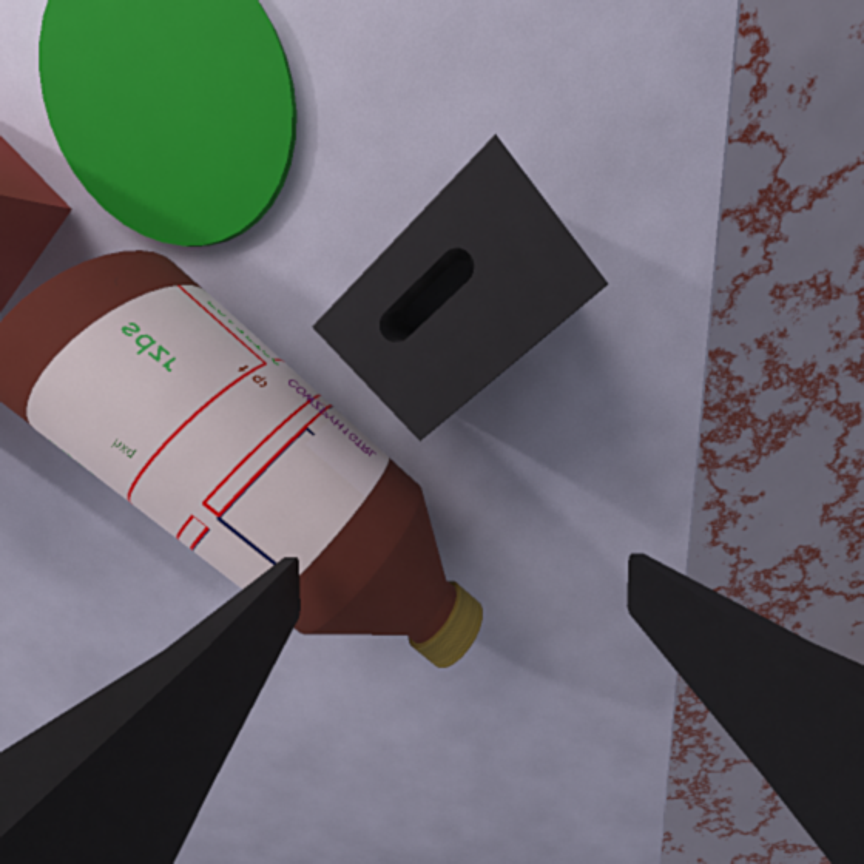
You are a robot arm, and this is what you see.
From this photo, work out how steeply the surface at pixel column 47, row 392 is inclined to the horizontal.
1 deg
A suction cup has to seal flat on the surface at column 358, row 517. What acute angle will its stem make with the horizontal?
41 deg
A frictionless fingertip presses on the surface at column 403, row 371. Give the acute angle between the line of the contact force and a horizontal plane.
90 deg
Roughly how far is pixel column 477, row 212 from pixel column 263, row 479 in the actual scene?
9.4 centimeters
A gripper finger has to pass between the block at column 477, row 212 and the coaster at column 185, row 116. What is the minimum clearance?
4.9 centimeters
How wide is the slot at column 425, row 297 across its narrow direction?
1.0 centimeters
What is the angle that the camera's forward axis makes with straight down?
20 deg
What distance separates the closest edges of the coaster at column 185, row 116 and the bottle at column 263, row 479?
1.3 centimeters
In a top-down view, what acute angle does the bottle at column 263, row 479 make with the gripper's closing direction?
44 deg
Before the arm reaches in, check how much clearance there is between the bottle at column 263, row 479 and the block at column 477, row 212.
2.0 centimeters
